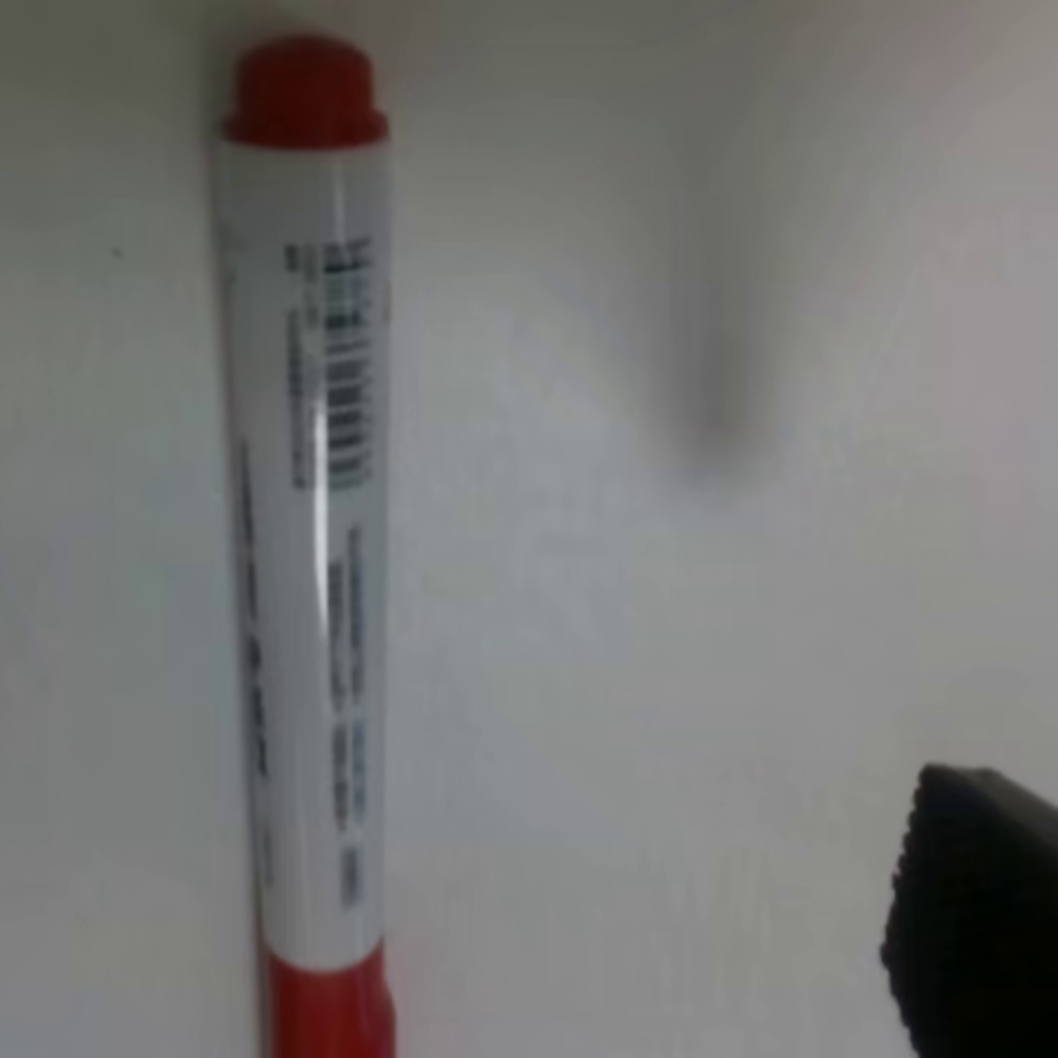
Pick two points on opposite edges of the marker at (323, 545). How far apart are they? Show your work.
Real size: about 1.6 cm
Opposite edges: (233, 548), (385, 544)
Apparent size = sqrt((385 - 233)^2 + (548 - 544)^2) = 152 px
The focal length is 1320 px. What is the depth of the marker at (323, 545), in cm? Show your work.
Distance from the camera = focal length * real size / apparent size = 1320 * 1.6 / 152 = 13.9 cm
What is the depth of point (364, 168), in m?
0.121
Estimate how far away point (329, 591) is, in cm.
14.1
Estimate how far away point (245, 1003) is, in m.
0.175
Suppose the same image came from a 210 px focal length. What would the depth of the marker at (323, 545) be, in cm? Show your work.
Distance from the camera = focal length * real size / apparent size = 210 * 1.6 / 152 = 2.2 cm
